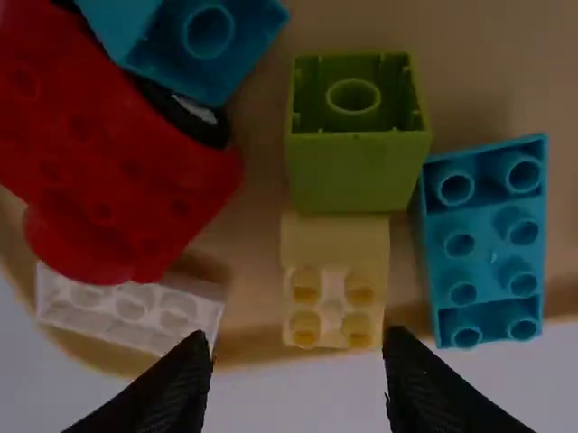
[request] Would you mind estimating how wide the blue brick at pixel (489, 240) is? Answer in a sentence.
[reply] The blue brick at pixel (489, 240) is roughly 0.033 meters across.
[request] depth from camera for the green brick at pixel (358, 171)
Answer in a sentence.
[reply] The range from the camera to the green brick at pixel (358, 171) is 0.085 meters.
[request] What's the depth of the pale yellow brick at pixel (335, 307) in this frame? Answer in a sentence.
[reply] Measured from the camera, the pale yellow brick at pixel (335, 307) is 0.110 meters away.
[request] How far back from the lens is the blue brick at pixel (489, 240)? Answer in a sentence.
[reply] The distance from the camera to the blue brick at pixel (489, 240) is 0.096 meters.
